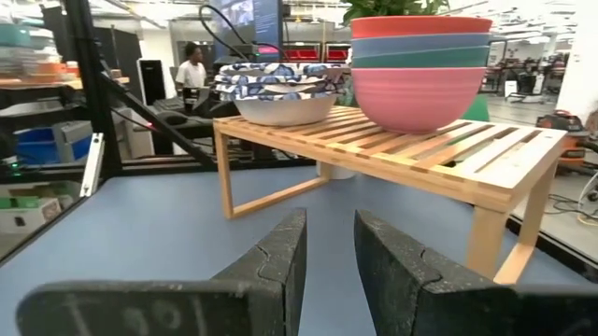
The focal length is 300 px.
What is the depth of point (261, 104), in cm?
38.9
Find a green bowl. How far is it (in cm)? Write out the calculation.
Location: (455, 57)
Edge pixels: (352, 59), (487, 56)
Size in the image = sqrt((487 - 352)^2 + (59 - 56)^2) = 135 px
Physical size: about 13.5 cm
Distance = focal length * physical size / size in the image = 300 * 13.5 / 135 = 30.0 cm
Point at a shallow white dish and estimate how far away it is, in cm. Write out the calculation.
Location: (304, 111)
Edge pixels: (241, 114), (329, 109)
Size in the image = sqrt((329 - 241)^2 + (114 - 109)^2) = 88 px
Physical size: about 12.3 cm
Distance = focal length * physical size / size in the image = 300 * 12.3 / 88 = 41.9 cm
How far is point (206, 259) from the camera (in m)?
0.437
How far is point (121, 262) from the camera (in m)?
0.432
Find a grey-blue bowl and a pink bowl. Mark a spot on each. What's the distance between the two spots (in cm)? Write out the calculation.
Grey-blue bowl: at (375, 46), depth: about 31.1 cm
Pink bowl: at (412, 99), depth: about 30.9 cm
Difference in the image plane: about 6.7 cm
Depth difference = 31.1 - 30.9 = 0.2 cm
Total distance = sqrt(difference in the image plane^2 + depth difference^2) = sqrt(6.7^2 + 0.2^2) = 6.7 cm
